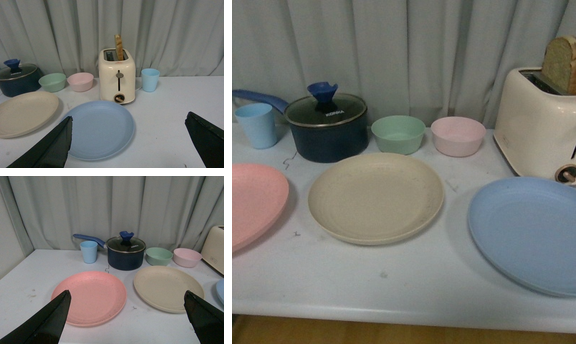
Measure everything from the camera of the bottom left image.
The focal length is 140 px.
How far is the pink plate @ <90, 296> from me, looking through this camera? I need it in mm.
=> Roughly 449 mm
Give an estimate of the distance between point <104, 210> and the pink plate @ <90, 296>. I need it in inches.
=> Roughly 14.3 in
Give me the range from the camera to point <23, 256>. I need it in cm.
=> Roughly 65.3 cm
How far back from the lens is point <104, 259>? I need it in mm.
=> Roughly 665 mm
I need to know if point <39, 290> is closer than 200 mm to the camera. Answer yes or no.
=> No
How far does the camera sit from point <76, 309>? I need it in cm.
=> Roughly 40.3 cm
